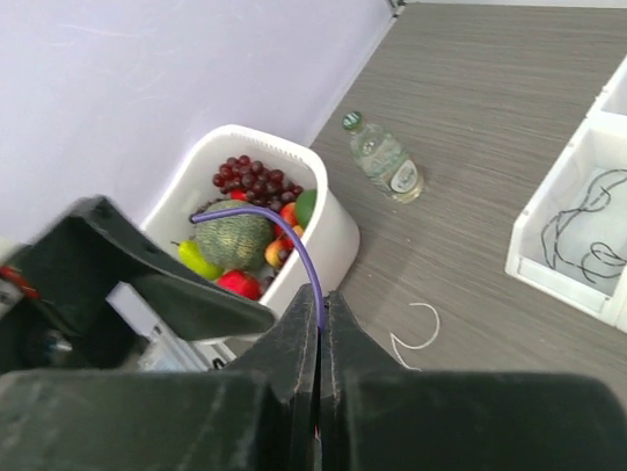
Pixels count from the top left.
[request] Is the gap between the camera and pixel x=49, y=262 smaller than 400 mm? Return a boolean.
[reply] True
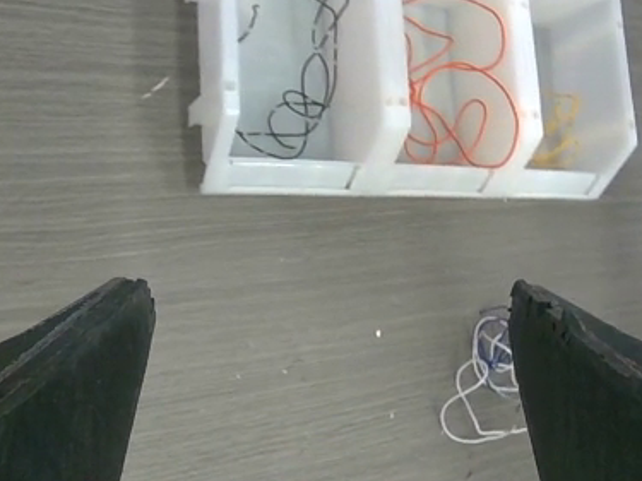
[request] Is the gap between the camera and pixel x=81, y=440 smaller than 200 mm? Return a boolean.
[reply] True
